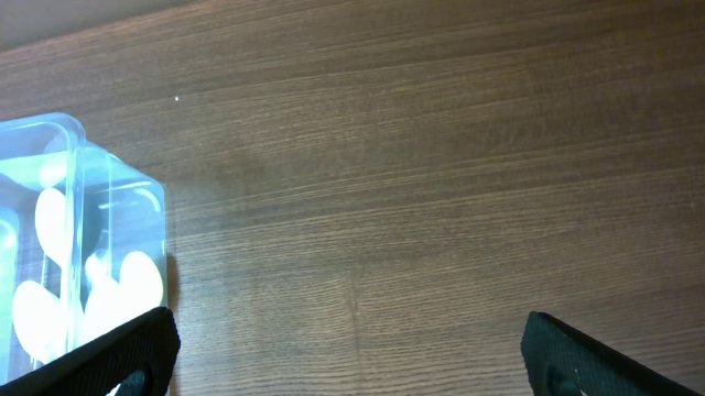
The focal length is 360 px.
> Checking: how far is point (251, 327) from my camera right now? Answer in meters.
roughly 0.262 meters
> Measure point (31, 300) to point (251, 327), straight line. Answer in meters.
roughly 0.162 meters
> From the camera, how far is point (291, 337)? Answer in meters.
roughly 0.257 meters
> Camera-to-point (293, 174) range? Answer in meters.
roughly 0.288 meters
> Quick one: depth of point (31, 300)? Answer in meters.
roughly 0.258 meters
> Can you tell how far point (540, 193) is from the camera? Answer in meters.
roughly 0.260 meters
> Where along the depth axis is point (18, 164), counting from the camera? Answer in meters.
roughly 0.250 meters
